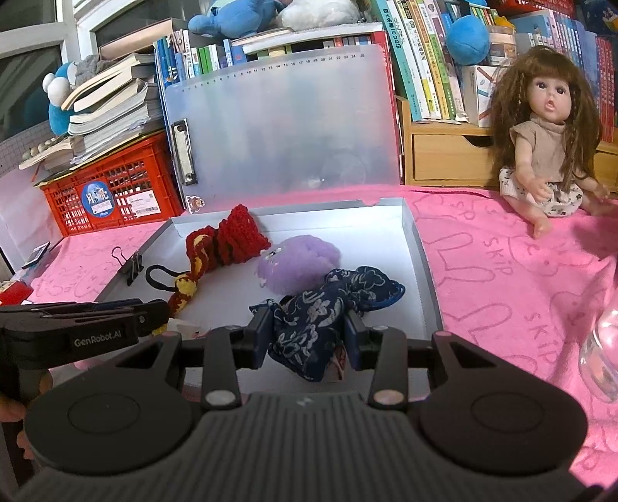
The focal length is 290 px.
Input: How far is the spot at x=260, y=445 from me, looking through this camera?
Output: Depth: 4.3 cm.
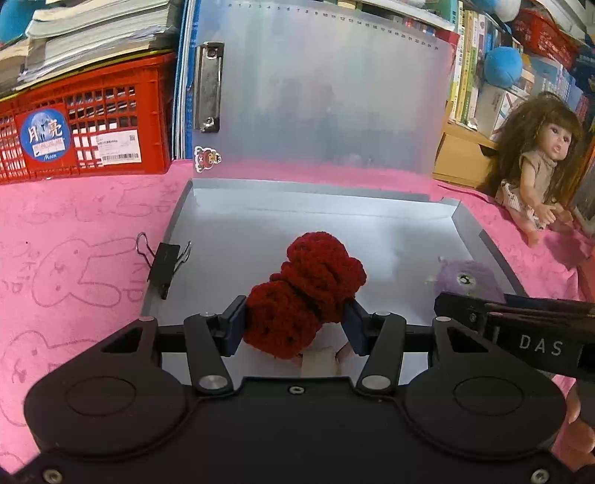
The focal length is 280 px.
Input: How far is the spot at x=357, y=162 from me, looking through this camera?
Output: Depth: 35.1 cm.
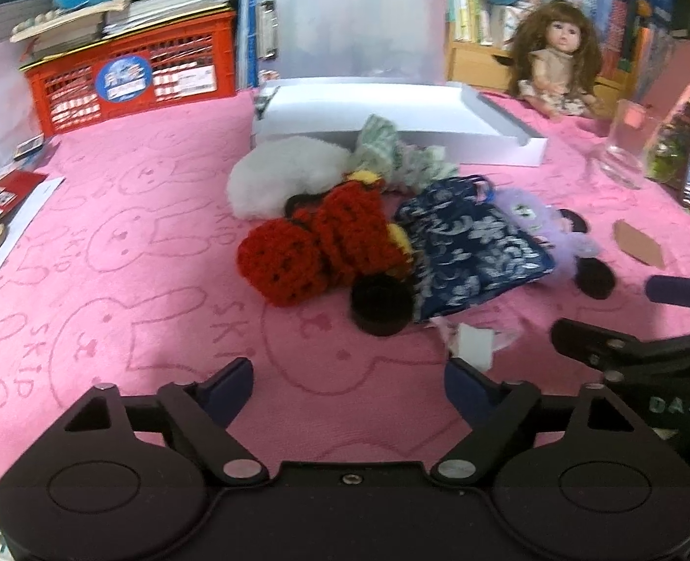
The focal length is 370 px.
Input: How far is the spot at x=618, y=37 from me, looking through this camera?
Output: Depth: 54.0 cm.
